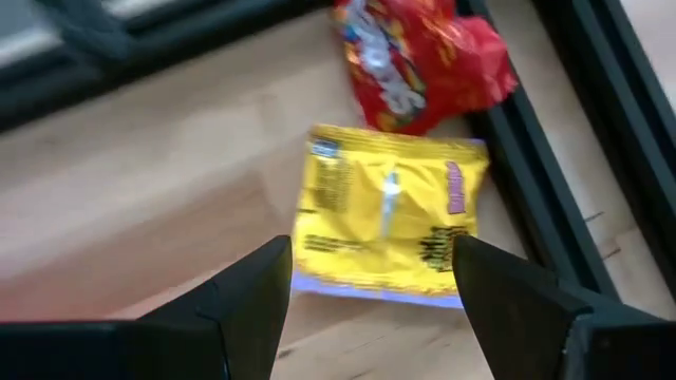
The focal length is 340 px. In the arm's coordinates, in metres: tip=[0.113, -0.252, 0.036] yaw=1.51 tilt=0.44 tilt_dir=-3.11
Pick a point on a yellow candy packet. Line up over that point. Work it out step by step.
Yellow candy packet: pixel (388, 201)
Where the gripper would land: (372, 239)
Offset right in the image ≈ 0.007 m
Offset up in the image ≈ 0.017 m
Image right, in the arm's axes = (cos(yaw), sin(yaw)) = (cos(1.51), sin(1.51)) = (0.061, 0.998)
Image up, in the arm's axes = (-sin(yaw), cos(yaw)) = (-0.998, 0.061)
Move = offset right × image right + offset up × image up = 0.007 × (0.061, 0.998) + 0.017 × (-0.998, 0.061) = (-0.017, 0.008) m
Goal = tip + move = (0.113, -0.252) + (-0.017, 0.008) = (0.096, -0.244) m
Distance to move = √((-0.017)² + 0.008²) = 0.019 m
Lined up before moving (within 0.02 m)? 0.019 < 0.02, so yes
